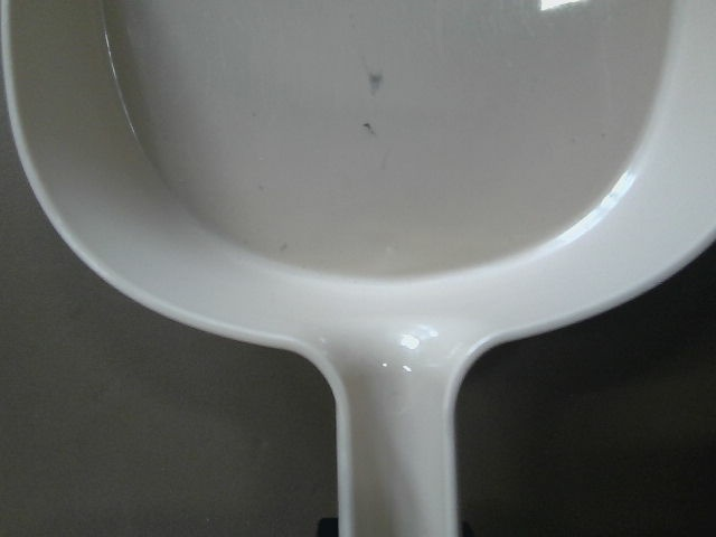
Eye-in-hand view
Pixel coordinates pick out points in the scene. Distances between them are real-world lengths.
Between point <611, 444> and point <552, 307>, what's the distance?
9.3 centimetres
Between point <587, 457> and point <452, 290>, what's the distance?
10.0 centimetres
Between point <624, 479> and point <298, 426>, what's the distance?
13.7 centimetres
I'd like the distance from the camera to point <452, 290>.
18.0 centimetres
